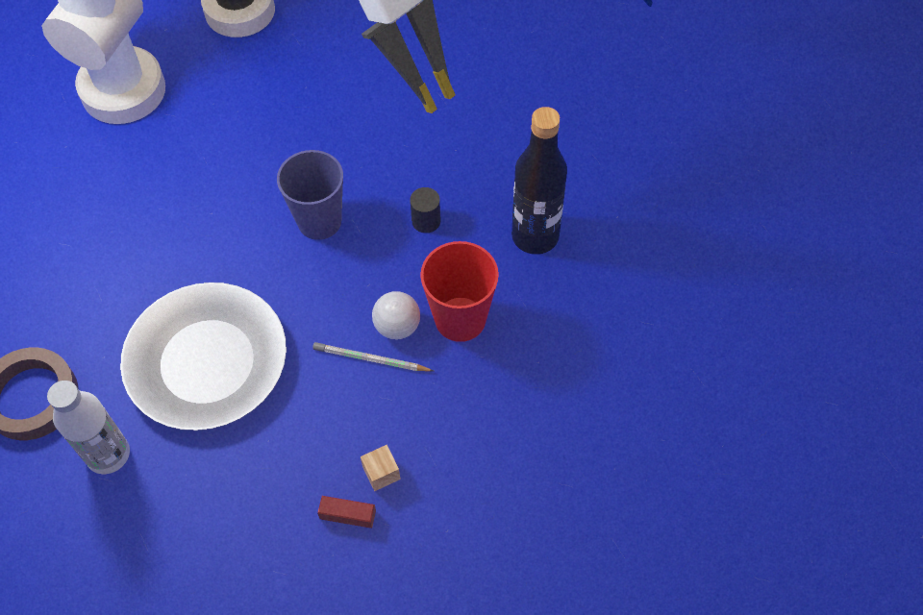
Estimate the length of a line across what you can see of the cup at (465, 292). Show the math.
True size ≈ 11.4 cm
Endpoints: (449, 243), (479, 333)
Size in pixels = √((479 − 449)² + (333 − 243)²) = 95 px
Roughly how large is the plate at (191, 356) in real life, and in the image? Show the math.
True size ≈ 19.1 cm
Endpoints: (121, 356), (285, 356)
Size in pixels = 285 − 121 = 164 px
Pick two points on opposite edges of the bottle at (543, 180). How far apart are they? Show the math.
True size ≈ 5.8 cm
Endpoints: (514, 178), (565, 182)
Size in pixels = √((565 − 514)² + (182 − 178)²) = 51 px
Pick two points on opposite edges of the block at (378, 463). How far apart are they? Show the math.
True size ≈ 4.0 cm
Endpoints: (372, 450), (388, 483)
Size in pixels = √((388 − 372)² + (483 − 450)²) = 37 px
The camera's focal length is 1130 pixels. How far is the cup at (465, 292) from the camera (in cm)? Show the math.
Depth = focal length × true size / size in pixels = 1130 × 11.4 / 95 = 135.6 cm
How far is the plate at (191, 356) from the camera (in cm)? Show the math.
Depth = focal length × true size / size in pixels = 1130 × 19.1 / 164 = 131.6 cm
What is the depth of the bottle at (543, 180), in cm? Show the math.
Depth = focal length × true size / size in pixels = 1130 × 5.8 / 51 = 128.5 cm
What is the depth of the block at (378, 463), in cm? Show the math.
Depth = focal length × true size / size in pixels = 1130 × 4.0 / 37 = 122.2 cm
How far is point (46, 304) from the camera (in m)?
1.377
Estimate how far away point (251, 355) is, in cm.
133.6
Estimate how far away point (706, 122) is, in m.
1.502
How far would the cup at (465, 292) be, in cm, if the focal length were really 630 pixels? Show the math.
Depth = focal length × true size / size in pixels = 630 × 11.4 / 95 = 75.6 cm
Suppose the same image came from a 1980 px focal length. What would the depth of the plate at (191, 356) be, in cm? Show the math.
Depth = focal length × true size / size in pixels = 1980 × 19.1 / 164 = 230.6 cm
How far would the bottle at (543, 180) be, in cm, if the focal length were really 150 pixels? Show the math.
Depth = focal length × true size / size in pixels = 150 × 5.8 / 51 = 17.1 cm
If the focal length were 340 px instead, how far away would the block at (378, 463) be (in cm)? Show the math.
Depth = focal length × true size / size in pixels = 340 × 4.0 / 37 = 36.8 cm
